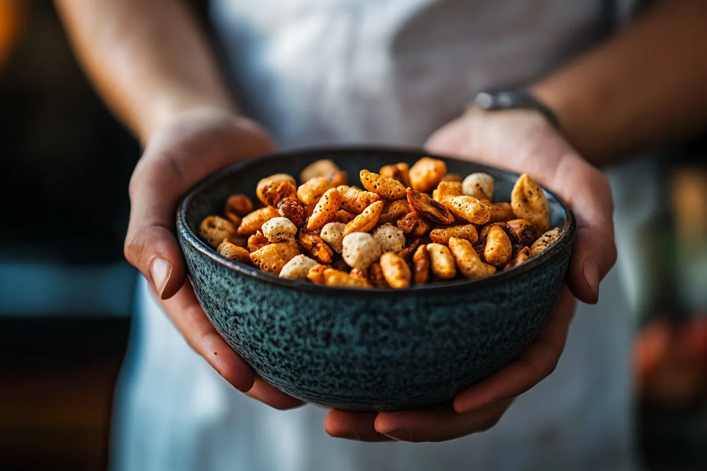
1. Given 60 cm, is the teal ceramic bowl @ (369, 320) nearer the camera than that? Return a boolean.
true
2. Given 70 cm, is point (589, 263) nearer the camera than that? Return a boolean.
true
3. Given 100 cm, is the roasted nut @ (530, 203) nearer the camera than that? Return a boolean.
true
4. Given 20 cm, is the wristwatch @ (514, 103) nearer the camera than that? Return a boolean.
false
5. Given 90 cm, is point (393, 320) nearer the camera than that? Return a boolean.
true
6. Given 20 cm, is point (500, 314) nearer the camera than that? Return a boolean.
false
